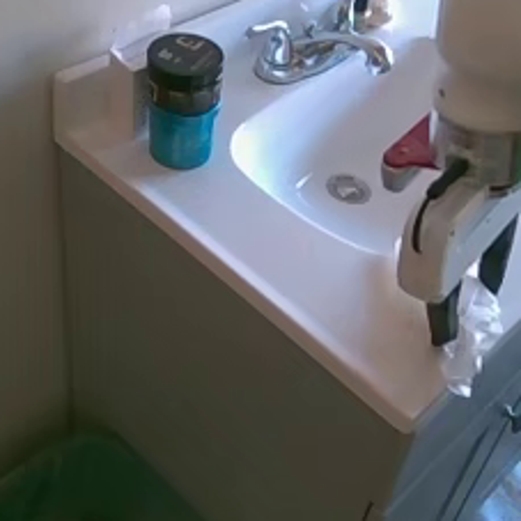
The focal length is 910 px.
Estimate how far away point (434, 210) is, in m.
0.638
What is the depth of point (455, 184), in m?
0.648
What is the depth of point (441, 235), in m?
0.636
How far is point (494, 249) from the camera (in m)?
0.792
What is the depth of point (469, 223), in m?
0.671
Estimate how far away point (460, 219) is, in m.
0.644
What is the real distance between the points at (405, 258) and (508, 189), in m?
0.095
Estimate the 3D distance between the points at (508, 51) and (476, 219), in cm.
14.1
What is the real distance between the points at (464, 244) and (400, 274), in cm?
5.2
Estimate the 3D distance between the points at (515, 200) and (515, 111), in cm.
12.8
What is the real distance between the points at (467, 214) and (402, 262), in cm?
5.8
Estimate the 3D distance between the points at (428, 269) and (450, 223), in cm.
3.9
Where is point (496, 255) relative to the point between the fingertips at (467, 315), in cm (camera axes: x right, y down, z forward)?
2.6, -5.2, -0.2
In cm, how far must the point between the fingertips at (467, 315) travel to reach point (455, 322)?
5.9
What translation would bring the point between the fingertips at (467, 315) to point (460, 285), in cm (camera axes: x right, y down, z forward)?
-2.1, -3.3, -7.9
